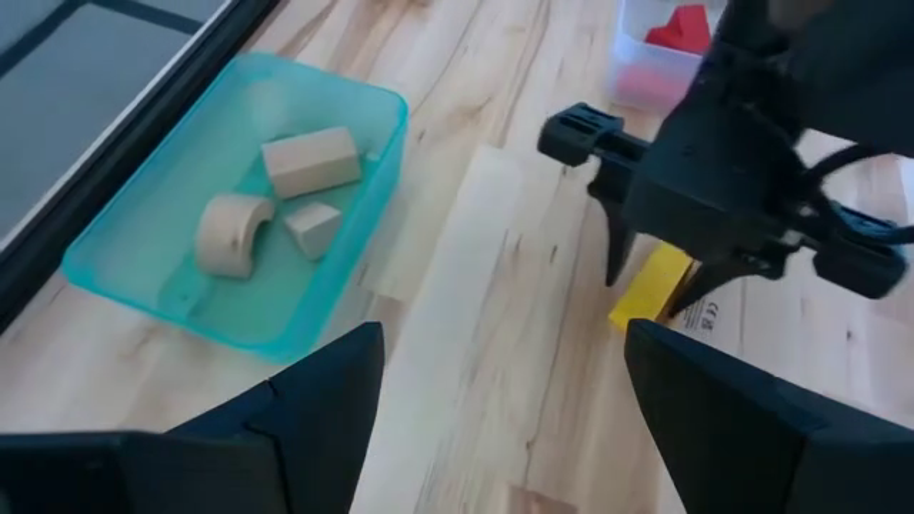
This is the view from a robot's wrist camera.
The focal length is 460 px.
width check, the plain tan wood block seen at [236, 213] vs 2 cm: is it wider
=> Yes.
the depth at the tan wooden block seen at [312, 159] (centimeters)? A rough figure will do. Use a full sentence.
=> From where the picture was taken, the tan wooden block seen at [312, 159] is about 32 cm away.
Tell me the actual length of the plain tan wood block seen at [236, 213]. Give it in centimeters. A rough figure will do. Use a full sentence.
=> The length of the plain tan wood block seen at [236, 213] is about 6 cm.
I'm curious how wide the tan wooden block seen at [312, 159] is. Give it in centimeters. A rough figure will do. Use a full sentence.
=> A grasp on the tan wooden block seen at [312, 159] requires a jaw opening of about 4 cm.
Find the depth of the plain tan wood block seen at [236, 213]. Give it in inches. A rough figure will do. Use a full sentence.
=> Seen from the camera, the plain tan wood block seen at [236, 213] lies at a depth of 12 in.
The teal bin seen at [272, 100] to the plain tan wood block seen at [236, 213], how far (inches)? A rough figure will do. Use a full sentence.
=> Between the teal bin seen at [272, 100] and the plain tan wood block seen at [236, 213], the distance is 4 in.
